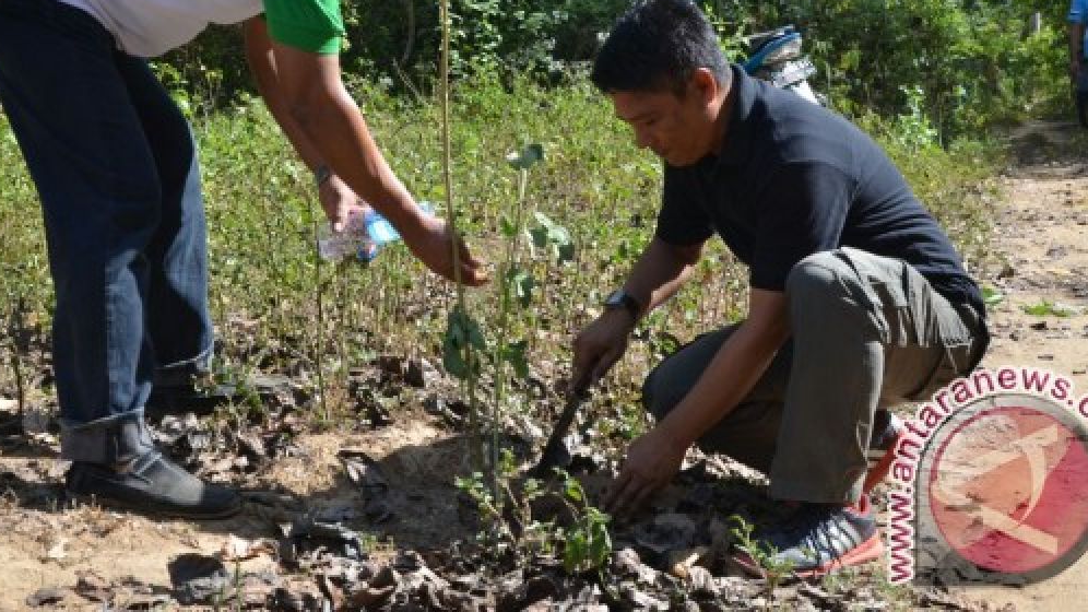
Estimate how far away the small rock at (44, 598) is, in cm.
290.0
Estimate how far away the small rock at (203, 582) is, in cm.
300.6
